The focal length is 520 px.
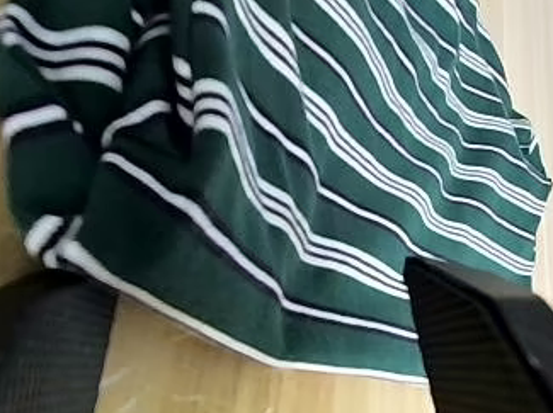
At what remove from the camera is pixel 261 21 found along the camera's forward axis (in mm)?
143

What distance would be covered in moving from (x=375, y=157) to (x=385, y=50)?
52 millimetres

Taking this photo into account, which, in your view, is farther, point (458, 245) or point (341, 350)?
point (458, 245)

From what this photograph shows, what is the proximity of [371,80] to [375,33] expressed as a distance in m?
0.024

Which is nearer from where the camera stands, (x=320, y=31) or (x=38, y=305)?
(x=38, y=305)

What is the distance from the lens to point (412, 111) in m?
0.245

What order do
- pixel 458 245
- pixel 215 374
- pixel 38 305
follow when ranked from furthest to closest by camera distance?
pixel 458 245
pixel 215 374
pixel 38 305

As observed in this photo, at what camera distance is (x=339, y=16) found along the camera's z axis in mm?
197

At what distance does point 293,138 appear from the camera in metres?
0.155

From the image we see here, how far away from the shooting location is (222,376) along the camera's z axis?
0.134m

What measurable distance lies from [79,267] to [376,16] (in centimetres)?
18.4

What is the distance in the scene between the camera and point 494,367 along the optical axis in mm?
71

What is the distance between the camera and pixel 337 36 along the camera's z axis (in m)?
0.195

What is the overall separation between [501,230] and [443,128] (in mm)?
74

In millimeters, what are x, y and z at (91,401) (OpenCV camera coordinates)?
(-31, 32, 81)

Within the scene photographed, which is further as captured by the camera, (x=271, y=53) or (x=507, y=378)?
(x=271, y=53)

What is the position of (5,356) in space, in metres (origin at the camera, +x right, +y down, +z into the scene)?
(-0.033, 0.018, 0.059)

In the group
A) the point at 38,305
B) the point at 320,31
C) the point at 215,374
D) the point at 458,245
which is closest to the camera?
the point at 38,305

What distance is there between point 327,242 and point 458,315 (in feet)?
0.294

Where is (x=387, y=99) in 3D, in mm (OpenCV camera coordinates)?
(45, -44, 223)

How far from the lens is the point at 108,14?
0.100 m

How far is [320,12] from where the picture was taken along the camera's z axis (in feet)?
0.614

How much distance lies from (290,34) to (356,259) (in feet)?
0.251
